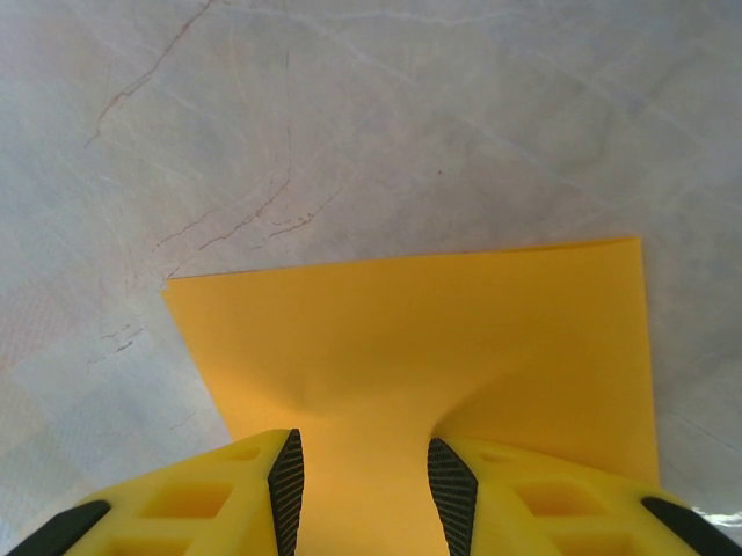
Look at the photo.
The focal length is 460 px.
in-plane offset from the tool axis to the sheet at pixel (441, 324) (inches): right 0.4 / up 1.3
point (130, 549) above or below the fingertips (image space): below
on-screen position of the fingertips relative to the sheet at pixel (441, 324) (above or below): below
